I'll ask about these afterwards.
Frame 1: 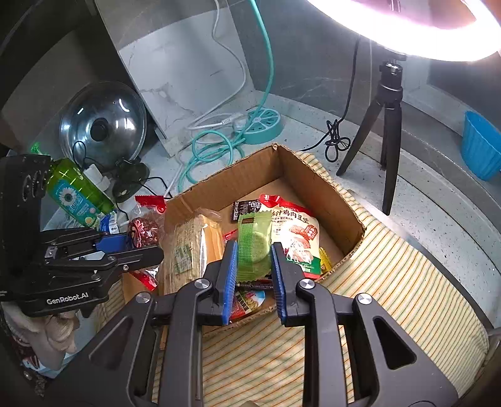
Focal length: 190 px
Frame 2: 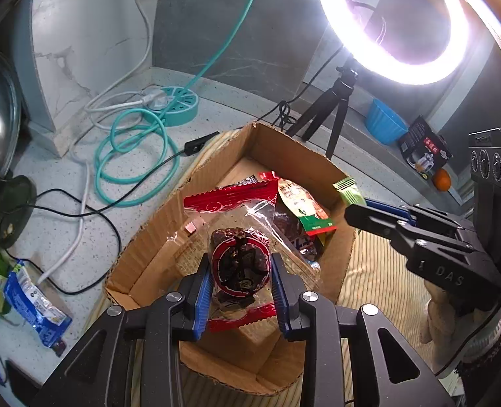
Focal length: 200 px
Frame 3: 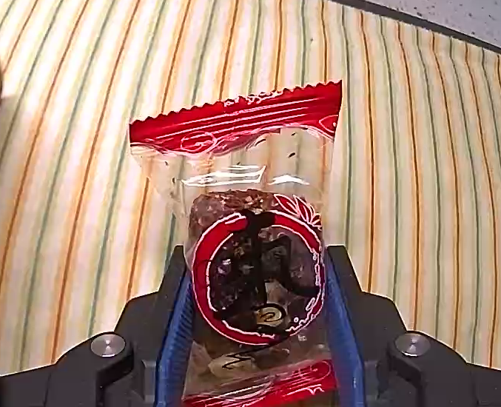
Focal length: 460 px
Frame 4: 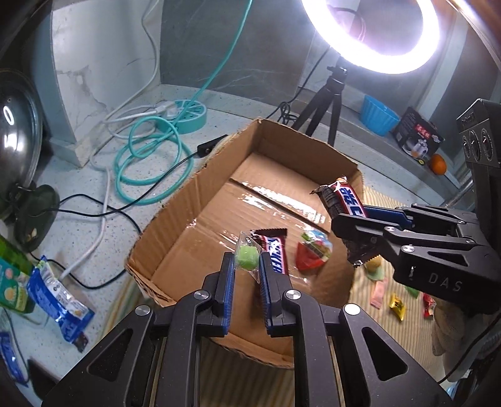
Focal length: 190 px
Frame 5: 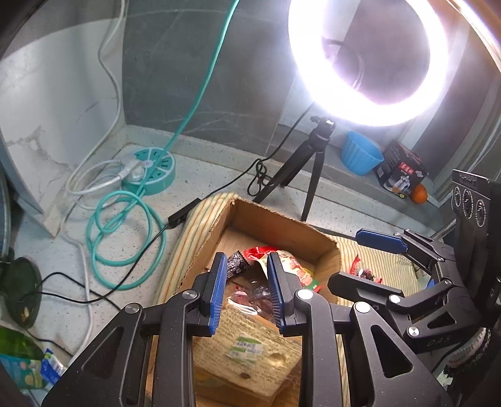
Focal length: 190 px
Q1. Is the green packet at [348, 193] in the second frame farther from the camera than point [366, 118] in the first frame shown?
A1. No.

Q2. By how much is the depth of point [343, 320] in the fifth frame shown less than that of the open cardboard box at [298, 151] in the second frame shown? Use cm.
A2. 19.3 cm.

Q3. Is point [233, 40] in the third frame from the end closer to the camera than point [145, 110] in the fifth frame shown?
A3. Yes.

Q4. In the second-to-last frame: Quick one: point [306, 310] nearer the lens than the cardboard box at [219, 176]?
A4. Yes.

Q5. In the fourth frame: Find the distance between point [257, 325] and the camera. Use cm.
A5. 16.0 cm.

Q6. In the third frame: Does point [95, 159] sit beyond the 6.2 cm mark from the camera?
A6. Yes.

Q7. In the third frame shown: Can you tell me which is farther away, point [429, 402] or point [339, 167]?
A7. Point [339, 167].

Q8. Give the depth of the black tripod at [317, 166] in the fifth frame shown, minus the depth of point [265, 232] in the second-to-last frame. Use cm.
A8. 9.1 cm.

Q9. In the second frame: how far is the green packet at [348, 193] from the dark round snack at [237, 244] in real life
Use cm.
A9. 10.8 cm.

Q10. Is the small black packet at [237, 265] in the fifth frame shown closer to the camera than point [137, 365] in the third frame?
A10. No.

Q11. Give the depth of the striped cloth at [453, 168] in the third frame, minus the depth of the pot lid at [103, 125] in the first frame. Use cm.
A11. -23.0 cm.

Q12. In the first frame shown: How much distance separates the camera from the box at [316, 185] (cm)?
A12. 20.7 cm.

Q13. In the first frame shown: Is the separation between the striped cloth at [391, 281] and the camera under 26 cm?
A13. Yes.

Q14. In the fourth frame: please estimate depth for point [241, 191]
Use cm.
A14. 24.9 cm.

